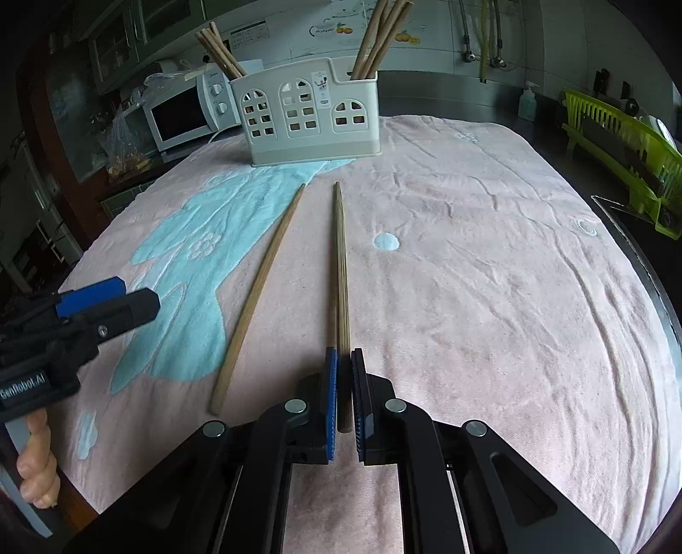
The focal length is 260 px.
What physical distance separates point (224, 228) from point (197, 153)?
467 millimetres

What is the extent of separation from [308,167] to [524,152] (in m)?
0.364

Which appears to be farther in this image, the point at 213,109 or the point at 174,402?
the point at 213,109

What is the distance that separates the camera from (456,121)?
1.463 ft

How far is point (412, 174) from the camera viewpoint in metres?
0.267

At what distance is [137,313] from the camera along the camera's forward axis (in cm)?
12.6

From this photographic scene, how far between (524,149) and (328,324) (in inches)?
18.49

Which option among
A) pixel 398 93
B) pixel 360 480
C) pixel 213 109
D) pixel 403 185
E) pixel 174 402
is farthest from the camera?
pixel 398 93

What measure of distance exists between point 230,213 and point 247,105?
16.9 cm

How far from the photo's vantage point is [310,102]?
26.7 cm

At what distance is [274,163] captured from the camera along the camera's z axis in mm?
342

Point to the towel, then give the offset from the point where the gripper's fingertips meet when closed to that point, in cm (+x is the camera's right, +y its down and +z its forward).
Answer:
(489, 298), offset (9.6, -3.1, 2.0)

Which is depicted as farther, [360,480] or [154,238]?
[154,238]

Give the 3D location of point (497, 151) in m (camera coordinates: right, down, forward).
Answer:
(0.246, -0.216, 0.314)

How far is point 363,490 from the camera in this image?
92 mm

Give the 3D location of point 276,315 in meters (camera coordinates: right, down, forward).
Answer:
(-0.041, 0.016, 0.165)

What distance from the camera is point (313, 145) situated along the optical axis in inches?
12.35

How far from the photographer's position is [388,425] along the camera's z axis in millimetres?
71
